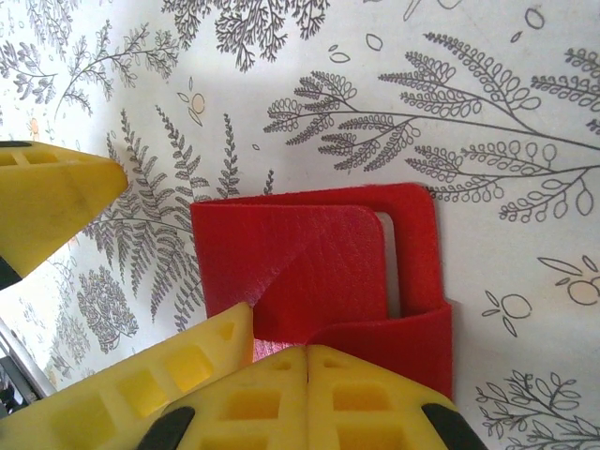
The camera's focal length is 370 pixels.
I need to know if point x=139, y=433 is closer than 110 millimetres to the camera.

Yes.

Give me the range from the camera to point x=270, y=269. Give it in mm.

106

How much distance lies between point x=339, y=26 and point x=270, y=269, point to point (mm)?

69

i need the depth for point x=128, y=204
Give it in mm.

179

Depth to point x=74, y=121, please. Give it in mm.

203

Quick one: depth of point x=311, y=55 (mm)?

103

